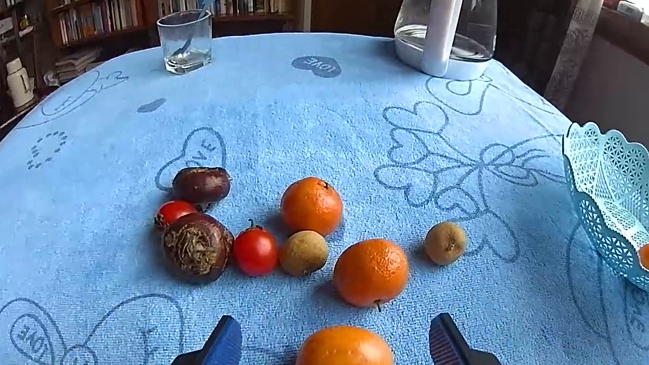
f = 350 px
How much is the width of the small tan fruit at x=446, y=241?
27 millimetres
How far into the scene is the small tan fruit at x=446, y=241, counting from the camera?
202 millimetres
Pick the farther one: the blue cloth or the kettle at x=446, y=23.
The kettle
